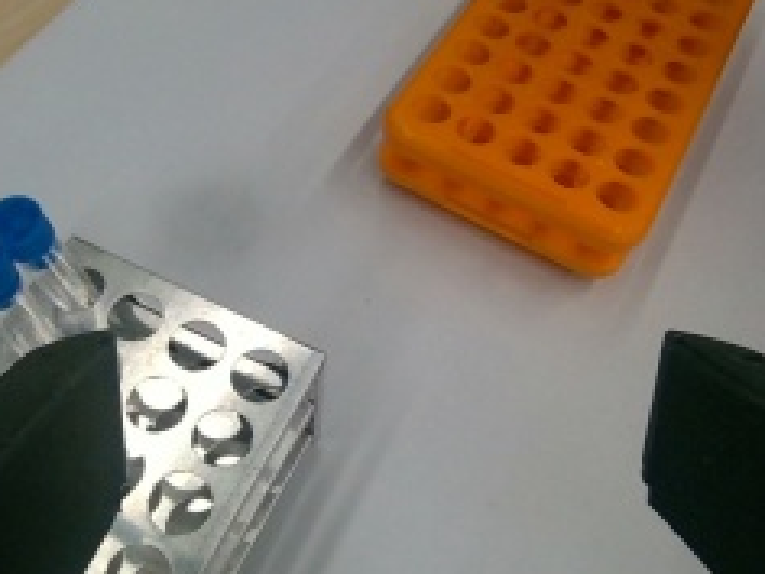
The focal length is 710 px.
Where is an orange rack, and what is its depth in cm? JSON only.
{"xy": [546, 108], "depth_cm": 32.3}
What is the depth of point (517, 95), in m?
0.326
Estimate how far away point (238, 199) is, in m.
0.350
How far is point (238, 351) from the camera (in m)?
0.229
